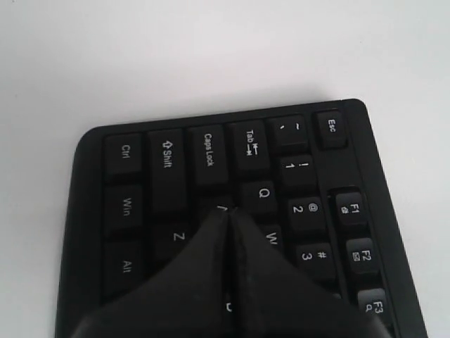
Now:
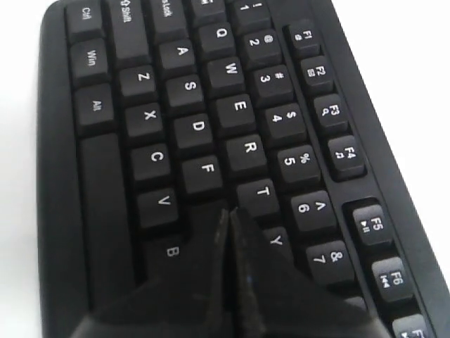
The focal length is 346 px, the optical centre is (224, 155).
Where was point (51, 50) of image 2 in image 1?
[85, 186]
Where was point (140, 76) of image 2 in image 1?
[175, 235]
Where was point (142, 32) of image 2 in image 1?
[182, 182]
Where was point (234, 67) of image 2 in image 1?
[275, 237]
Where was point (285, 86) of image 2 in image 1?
[328, 270]
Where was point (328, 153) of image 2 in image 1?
out of view
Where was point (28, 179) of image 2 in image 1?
[45, 324]
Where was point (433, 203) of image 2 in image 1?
out of view
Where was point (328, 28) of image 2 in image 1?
[377, 200]
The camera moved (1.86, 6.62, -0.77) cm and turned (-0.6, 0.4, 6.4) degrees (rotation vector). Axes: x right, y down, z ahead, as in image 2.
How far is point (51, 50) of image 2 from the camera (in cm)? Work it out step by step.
Same point in image 1: (85, 186)
Lens distortion: small
Without the rotation = (85, 186) rotated by (0.6, -0.4, -6.4) degrees = (86, 198)
Parallax in y = 198 - 50 = 148 px
Pixels from centre = 198 - 155 = 43 px
Depth = (focal length · move down - pixels from centre · move ahead) / parallax = (346 · 6.62 - 43 · (-0.77)) / 148 = (2290.52 - (-33.11)) / 148 = 2323.63 / 148 = 15.7 cm
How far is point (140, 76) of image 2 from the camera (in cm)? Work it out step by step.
Same point in image 1: (175, 235)
Lens distortion: small
Without the rotation = (175, 235) rotated by (0.6, -0.4, -6.4) degrees = (182, 236)
Parallax in y = 236 - 76 = 160 px
Pixels from centre = 236 - 155 = 81 px
Depth = (focal length · move down - pixels from centre · move ahead) / parallax = (346 · 6.62 - 81 · (-0.77)) / 160 = (2290.52 - (-62.37)) / 160 = 2352.89 / 160 = 14.7 cm
